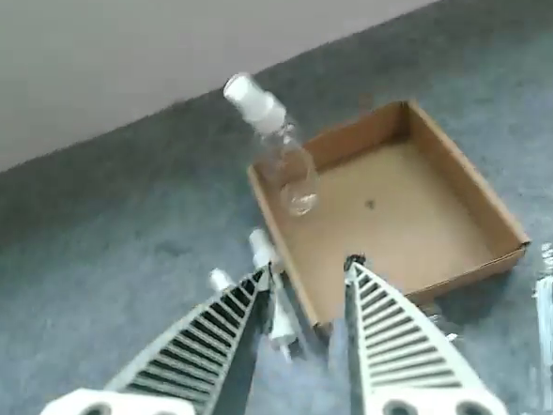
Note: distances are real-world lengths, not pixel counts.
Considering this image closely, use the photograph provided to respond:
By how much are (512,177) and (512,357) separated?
14.2 cm

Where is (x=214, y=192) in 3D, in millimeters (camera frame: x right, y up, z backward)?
(-59, 15, -404)

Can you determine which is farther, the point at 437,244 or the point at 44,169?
the point at 44,169

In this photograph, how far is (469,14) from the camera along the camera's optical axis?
17.69 inches

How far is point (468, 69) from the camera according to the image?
1.343ft

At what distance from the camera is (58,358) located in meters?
0.351

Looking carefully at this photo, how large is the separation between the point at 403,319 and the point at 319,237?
9.76 inches

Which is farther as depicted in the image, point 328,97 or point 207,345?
point 328,97

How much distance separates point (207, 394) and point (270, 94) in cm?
40.4

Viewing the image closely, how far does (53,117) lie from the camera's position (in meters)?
0.456

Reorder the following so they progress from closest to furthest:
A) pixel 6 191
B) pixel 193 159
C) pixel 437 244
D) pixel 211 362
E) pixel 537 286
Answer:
pixel 211 362 → pixel 537 286 → pixel 437 244 → pixel 193 159 → pixel 6 191

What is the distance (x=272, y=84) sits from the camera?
0.464 metres

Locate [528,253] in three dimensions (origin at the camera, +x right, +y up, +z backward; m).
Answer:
(0.182, -0.033, -0.305)

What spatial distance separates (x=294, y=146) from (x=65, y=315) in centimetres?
24.8

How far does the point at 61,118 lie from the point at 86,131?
3.0 cm

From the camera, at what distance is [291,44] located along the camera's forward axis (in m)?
0.465

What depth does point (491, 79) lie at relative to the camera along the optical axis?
1.300ft

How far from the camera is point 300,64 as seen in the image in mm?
470

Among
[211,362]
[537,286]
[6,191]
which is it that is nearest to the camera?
[211,362]

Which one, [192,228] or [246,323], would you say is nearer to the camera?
[246,323]

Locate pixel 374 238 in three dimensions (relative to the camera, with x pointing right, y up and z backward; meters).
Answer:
(0.078, -0.025, -0.338)

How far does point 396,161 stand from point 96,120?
0.324 m

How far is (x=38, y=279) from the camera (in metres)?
0.399
